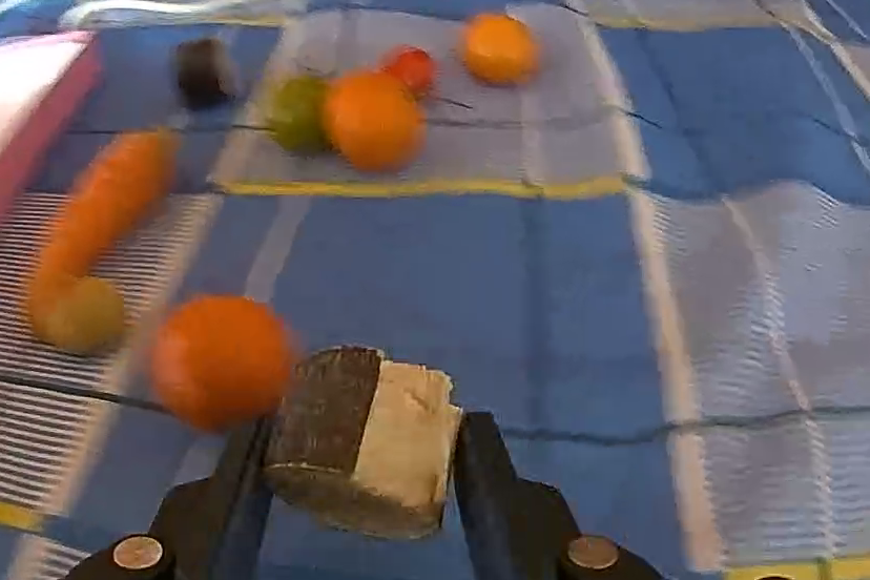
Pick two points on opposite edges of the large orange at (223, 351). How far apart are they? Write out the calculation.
True size: about 3.7 cm
Opposite edges: (198, 428), (242, 297)
Size in the image = sqrt((242 - 198)^2 + (428 - 297)^2) = 138 px
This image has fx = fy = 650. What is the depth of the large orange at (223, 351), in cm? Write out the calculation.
Depth = focal length * true size / size in the image = 650 * 3.7 / 138 = 17.4 cm
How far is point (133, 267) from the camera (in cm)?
23.5
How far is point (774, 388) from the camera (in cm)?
15.5
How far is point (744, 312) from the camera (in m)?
0.175
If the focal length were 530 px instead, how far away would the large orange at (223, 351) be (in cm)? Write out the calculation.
Depth = focal length * true size / size in the image = 530 * 3.7 / 138 = 14.2 cm
